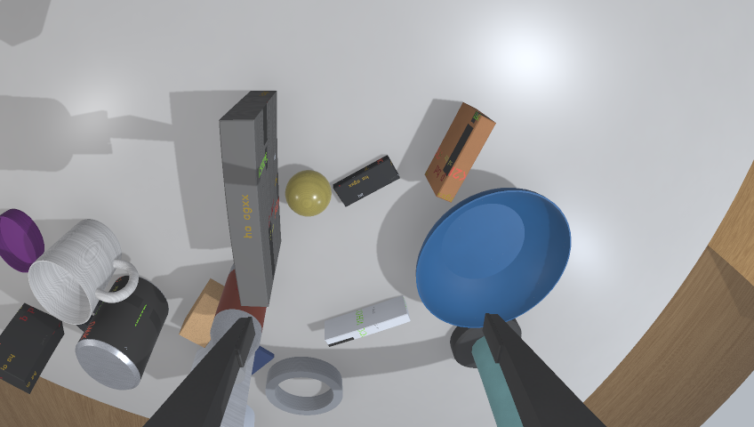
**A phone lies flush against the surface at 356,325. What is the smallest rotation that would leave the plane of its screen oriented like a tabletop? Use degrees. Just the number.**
89

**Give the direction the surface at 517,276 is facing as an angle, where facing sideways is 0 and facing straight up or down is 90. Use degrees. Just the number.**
49

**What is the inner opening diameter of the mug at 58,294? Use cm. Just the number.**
7.5

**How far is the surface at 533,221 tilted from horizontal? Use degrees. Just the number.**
38

